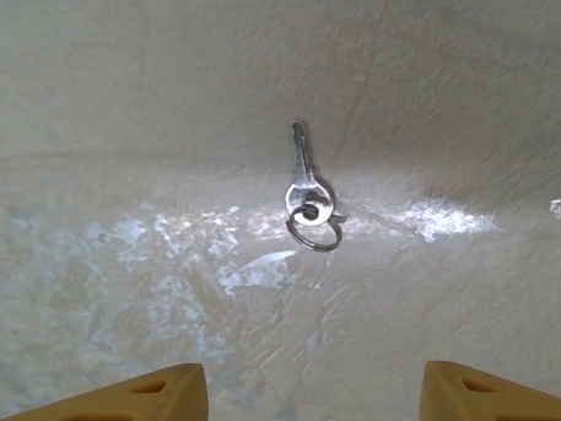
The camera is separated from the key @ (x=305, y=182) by 13.7 cm.
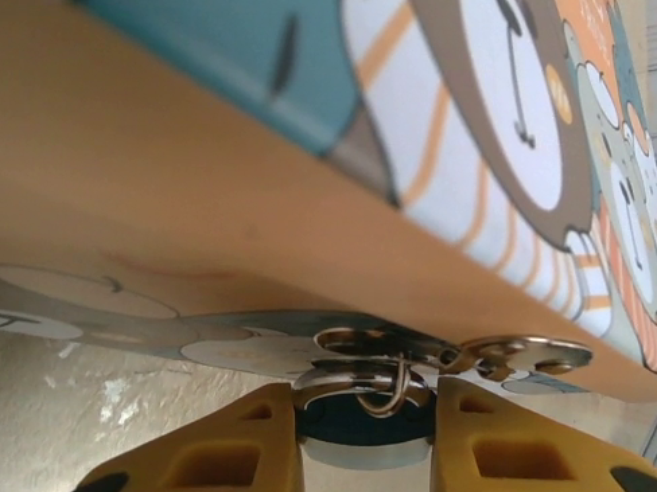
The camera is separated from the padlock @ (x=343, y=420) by 8.8 cm.
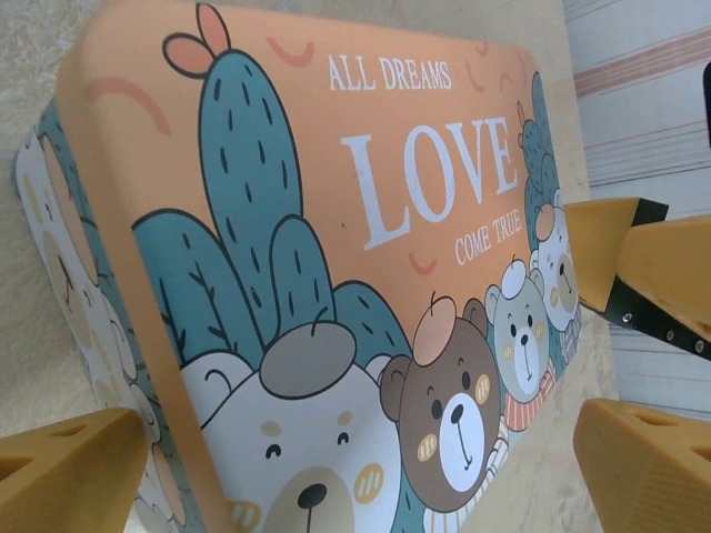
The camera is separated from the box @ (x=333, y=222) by 8.5 cm.
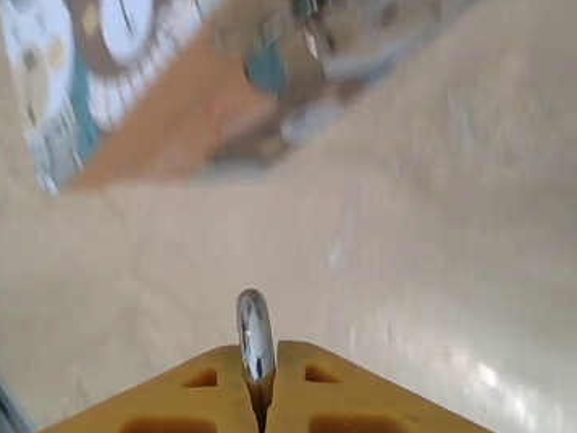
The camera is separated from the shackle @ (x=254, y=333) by 8.7 cm.
